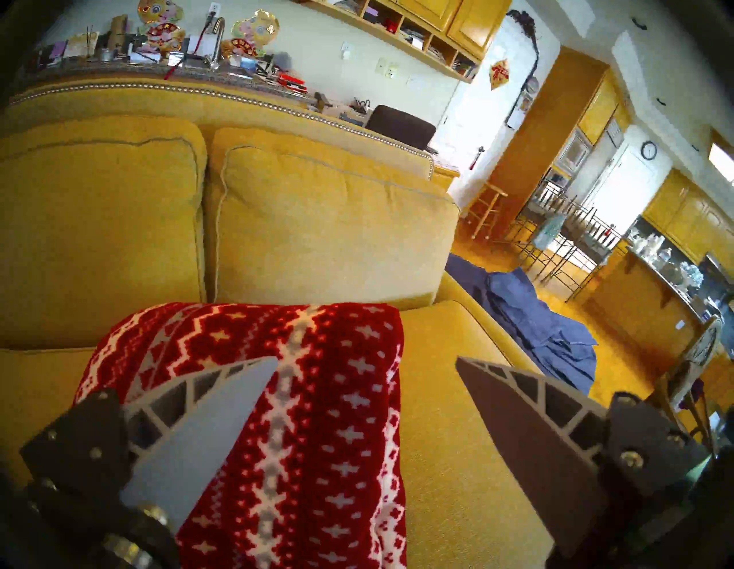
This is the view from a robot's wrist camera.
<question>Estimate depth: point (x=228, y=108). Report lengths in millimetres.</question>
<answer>520</answer>
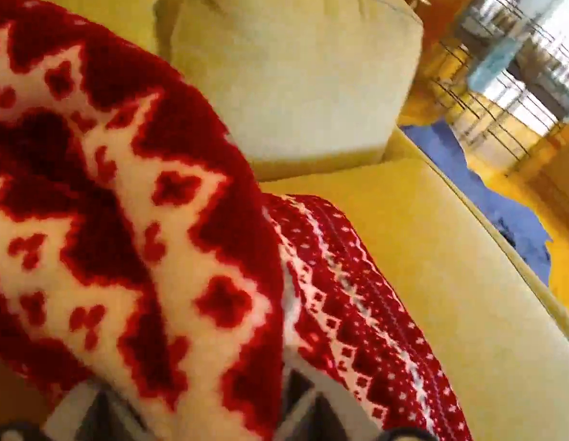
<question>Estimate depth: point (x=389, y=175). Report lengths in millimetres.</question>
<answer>815</answer>
